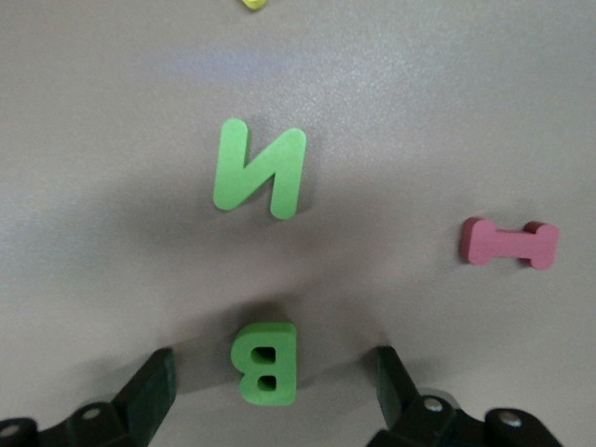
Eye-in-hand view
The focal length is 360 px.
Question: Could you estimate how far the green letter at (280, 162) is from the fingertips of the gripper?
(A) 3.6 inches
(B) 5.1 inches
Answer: A

